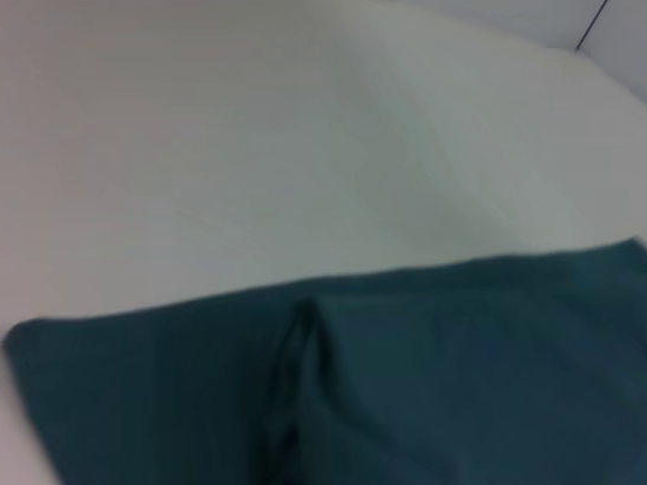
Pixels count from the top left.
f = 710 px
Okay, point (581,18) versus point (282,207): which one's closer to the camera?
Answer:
point (282,207)
